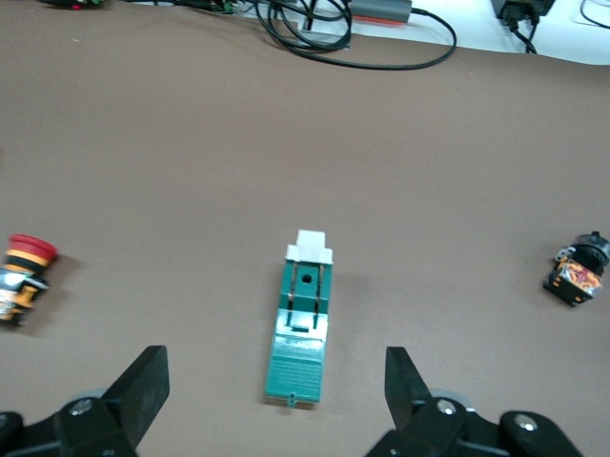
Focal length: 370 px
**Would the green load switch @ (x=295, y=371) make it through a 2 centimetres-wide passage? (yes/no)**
no

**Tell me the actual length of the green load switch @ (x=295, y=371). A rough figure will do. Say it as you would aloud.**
fourteen centimetres

